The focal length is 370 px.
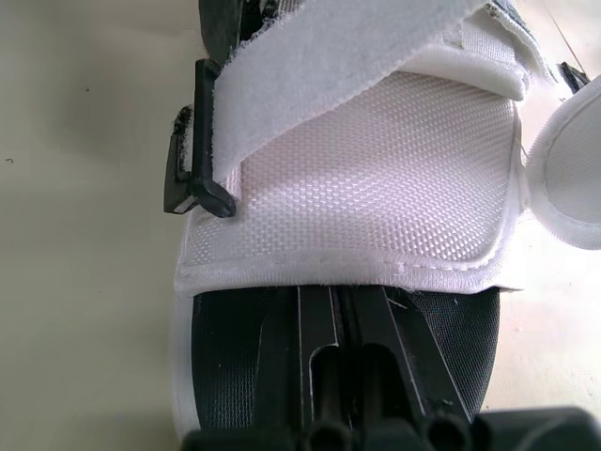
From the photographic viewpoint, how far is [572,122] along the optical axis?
0.104m

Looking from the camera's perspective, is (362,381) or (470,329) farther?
(470,329)

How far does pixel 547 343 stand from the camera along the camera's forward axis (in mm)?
182

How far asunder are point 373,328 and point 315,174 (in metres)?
0.035

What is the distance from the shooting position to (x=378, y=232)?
3.10 inches

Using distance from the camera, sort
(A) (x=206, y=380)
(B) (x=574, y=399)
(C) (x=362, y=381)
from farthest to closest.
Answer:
(B) (x=574, y=399), (A) (x=206, y=380), (C) (x=362, y=381)

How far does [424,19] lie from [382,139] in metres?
0.031

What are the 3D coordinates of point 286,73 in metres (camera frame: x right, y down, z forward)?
(-0.003, -0.029, 0.071)

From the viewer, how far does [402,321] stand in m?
0.073

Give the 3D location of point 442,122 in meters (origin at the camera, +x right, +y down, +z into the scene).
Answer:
(0.038, -0.028, 0.098)

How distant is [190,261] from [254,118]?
35 mm

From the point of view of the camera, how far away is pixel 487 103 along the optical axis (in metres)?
0.107

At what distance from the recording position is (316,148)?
0.273 feet

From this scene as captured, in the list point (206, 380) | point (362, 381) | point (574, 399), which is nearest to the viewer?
point (362, 381)

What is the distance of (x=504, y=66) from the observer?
101 millimetres

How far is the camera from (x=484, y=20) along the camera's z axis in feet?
0.329

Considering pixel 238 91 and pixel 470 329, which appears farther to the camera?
pixel 470 329

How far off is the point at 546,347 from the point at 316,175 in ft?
0.563

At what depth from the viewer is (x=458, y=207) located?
9.3 cm

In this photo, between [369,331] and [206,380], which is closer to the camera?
[369,331]

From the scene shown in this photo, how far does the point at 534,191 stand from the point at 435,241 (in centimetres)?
5.2

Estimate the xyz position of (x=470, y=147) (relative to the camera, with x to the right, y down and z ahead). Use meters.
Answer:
(0.047, -0.022, 0.101)

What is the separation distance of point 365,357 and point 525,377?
0.150m
